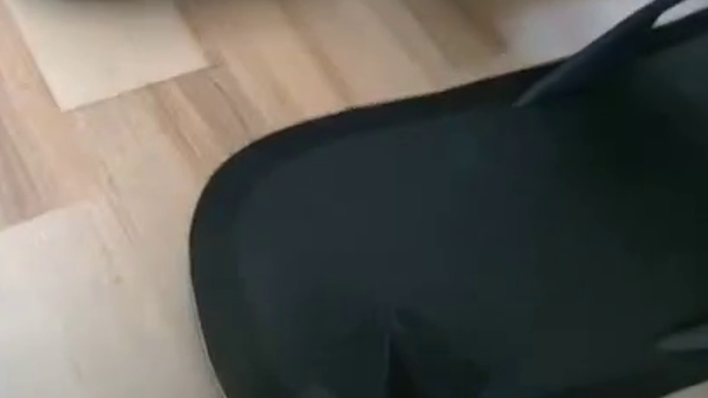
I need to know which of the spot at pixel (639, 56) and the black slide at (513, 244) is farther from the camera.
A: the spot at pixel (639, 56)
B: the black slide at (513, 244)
A
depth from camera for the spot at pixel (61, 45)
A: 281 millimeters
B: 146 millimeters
B
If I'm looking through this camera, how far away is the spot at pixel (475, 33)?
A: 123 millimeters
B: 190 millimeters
B
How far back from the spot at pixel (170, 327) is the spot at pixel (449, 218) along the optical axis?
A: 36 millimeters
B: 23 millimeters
B
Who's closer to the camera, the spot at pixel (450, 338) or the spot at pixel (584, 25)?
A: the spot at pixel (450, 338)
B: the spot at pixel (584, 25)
A
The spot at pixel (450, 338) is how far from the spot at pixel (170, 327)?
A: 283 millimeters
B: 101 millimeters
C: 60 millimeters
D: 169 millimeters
C
